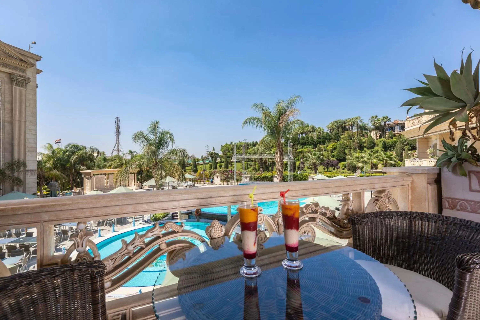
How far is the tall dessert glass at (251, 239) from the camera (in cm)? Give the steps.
Edges: (249, 201), (251, 277)
Physical size ≈ 28.2 cm
Size in pixels = sqrt((251 - 249)^2 + (277 - 201)^2) = 76 px
Focal length ≈ 240 px
Distance = focal length * physical size / size in pixels = 240 * 28.2 / 76 = 89.1 cm
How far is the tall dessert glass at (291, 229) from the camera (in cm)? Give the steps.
Edges: (290, 199), (292, 269)
Physical size ≈ 28.2 cm
Size in pixels = sqrt((292 - 290)^2 + (269 - 199)^2) = 70 px
Distance = focal length * physical size / size in pixels = 240 * 28.2 / 70 = 96.7 cm
